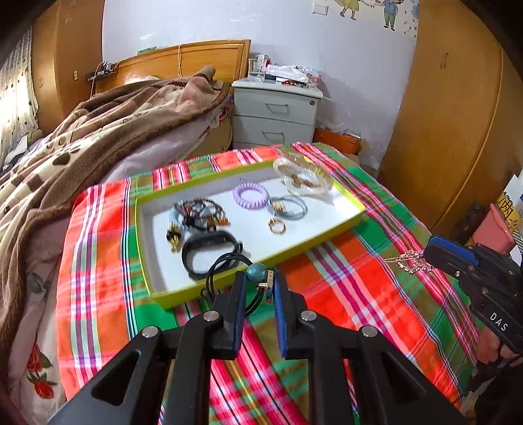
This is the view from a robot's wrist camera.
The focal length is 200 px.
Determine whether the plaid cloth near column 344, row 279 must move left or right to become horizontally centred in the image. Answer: left
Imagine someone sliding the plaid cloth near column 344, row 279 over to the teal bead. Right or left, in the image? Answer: left
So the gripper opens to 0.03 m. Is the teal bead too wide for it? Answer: no
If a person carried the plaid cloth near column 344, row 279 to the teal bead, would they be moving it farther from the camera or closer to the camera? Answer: closer
